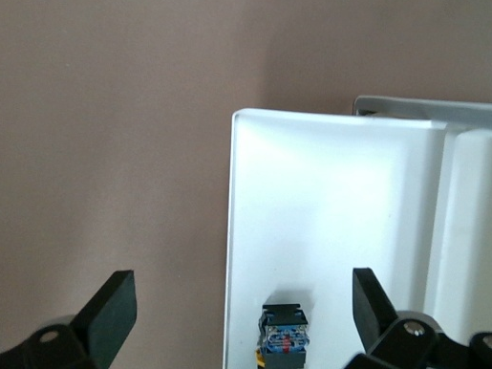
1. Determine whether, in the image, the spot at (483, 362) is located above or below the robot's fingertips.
Below
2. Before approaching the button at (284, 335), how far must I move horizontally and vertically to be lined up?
2.4 cm to the right, then 10.1 cm down
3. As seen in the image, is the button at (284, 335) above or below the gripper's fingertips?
Below
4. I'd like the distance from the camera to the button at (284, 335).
About 28.1 cm
